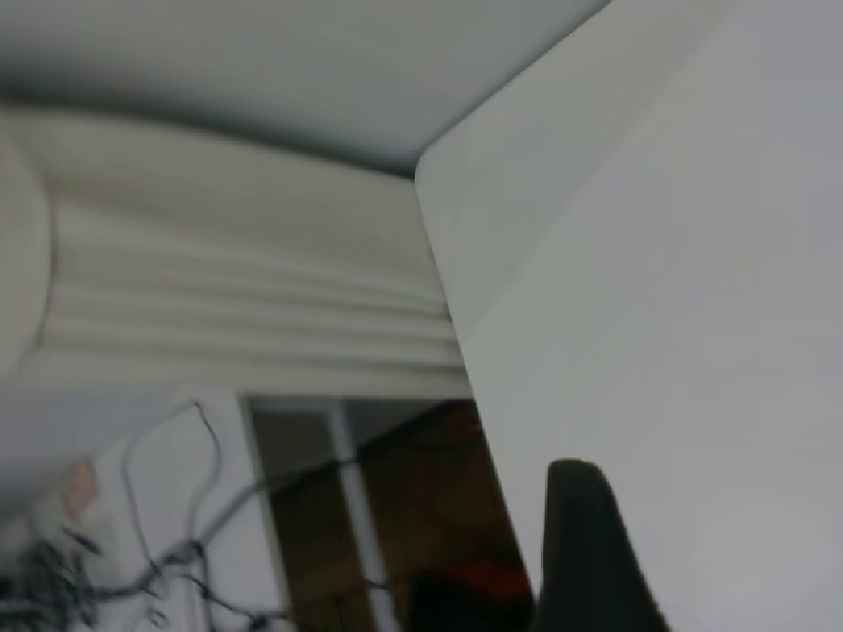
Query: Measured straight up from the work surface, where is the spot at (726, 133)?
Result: approx. 0 mm
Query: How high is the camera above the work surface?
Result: approx. 488 mm
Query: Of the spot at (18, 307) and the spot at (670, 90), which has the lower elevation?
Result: the spot at (670, 90)
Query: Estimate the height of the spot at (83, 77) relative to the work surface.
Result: approx. 280 mm
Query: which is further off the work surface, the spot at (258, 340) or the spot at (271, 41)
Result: the spot at (271, 41)
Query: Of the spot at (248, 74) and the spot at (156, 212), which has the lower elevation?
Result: the spot at (248, 74)
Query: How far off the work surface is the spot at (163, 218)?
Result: approx. 246 mm
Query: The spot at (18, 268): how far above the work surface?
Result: approx. 328 mm
